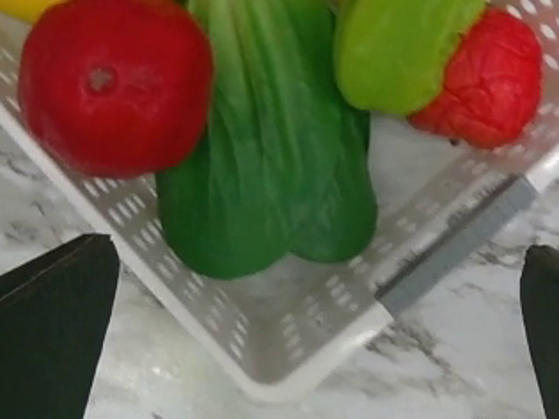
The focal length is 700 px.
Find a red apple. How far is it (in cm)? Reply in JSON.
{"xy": [118, 68], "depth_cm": 23.5}
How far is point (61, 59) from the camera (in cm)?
23.4
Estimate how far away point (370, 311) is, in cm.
28.2
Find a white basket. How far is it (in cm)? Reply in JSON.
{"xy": [279, 327], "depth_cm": 33.4}
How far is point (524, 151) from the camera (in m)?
0.30
